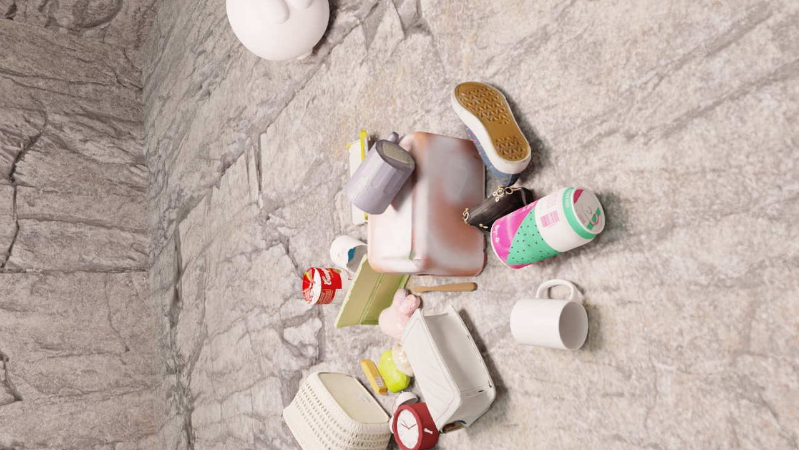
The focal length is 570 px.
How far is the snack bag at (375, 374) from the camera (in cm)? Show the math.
Opposite edges: (365, 358), (383, 394)
Real span parallel to the image plane ≈ 8.9 cm
Span in the image = √((383 − 365)² + (394 − 358)²) = 40 px
Depth = focal length × real span / span in the image = 570 × 8.9 / 40 = 126.8 cm
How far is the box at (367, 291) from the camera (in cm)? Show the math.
Opposite edges: (367, 257), (334, 326)
Real span parallel to the image plane ≈ 15.9 cm
Span in the image = √((367 − 334)² + (326 − 257)²) = 76 px
Depth = focal length × real span / span in the image = 570 × 15.9 / 76 = 119.2 cm
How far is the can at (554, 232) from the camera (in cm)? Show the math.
Opposite edges: (494, 253), (601, 203)
Real span parallel to the image plane ≈ 18.2 cm
Span in the image = √((601 − 494)² + (253 − 203)²) = 118 px
Depth = focal length × real span / span in the image = 570 × 18.2 / 118 = 87.9 cm
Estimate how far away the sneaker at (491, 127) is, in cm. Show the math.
Opposite edges: (460, 83), (516, 181)
Real span parallel to the image plane ≈ 20.0 cm
Span in the image = √((516 − 460)² + (181 − 83)²) = 113 px
Depth = focal length × real span / span in the image = 570 × 20.0 / 113 = 100.9 cm
